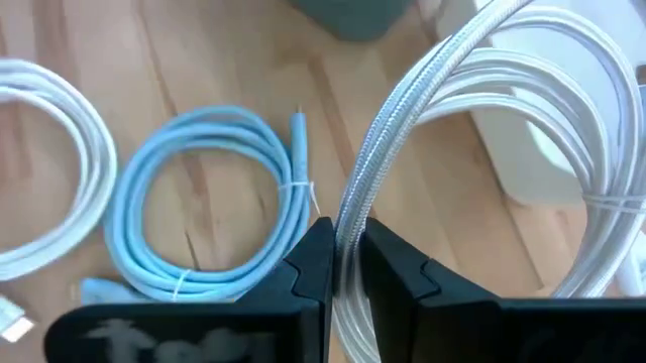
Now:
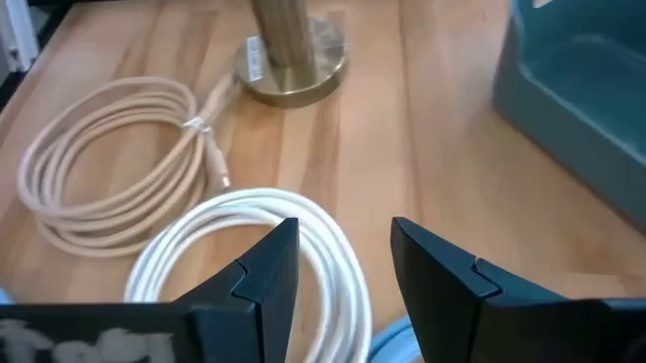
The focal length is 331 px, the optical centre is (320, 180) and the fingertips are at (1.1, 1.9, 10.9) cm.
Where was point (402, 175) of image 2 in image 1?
[134, 34]
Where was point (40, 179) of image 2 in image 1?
out of view
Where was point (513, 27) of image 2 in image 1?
out of view
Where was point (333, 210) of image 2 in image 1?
[77, 80]
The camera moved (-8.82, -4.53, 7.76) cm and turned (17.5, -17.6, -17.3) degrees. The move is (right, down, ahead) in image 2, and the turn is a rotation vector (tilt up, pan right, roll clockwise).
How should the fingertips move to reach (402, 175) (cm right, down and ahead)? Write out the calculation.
Same point in image 1: (134, 34)
Lens distortion: small
With the camera's turn undone = (134, 34) rotated by (-17.5, 17.6, 17.3) degrees = (288, 125)
Parallax in x = 288 - 402 = -114 px
Pixels from centre = 288 - 320 = -32 px
Depth = (focal length × move right - pixels from centre × move ahead) / parallax = (331 × (-8.82) - (-32) × 7.76) / (-114) = (-2919.42 - (-248.32)) / (-114) = -2671.1 / (-114) = 23.4 cm
Right of the camera = (x - centre x) × depth / focal length = (402 - 320) × 23.4 / 331 = 5.8 cm
Down from the camera = (y - centre y) × depth / focal length = (175 - 180) × 23.4 / 331 = -0.4 cm
From the fingertips = (right, down, depth) - fingertips = (5.8, -0.4, 23.4) - (1.1, 1.9, 10.9) = (4.7, -2.3, 12.5) cm
If I closed now, would that point be between the fingertips? no
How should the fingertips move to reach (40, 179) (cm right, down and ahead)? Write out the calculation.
Same point in image 1: out of view, so can't triangulate
Depth ≈ 25.2 cm
Right of the camera ≈ -21.6 cm
Down from the camera ≈ -0.1 cm
From the fingertips = (right, down, depth) - fingertips = (-21.6, -0.1, 25.2) - (1.1, 1.9, 10.9) = (-22.7, -2.0, 14.3) cm
If I closed now, would that point be between the fingertips? no
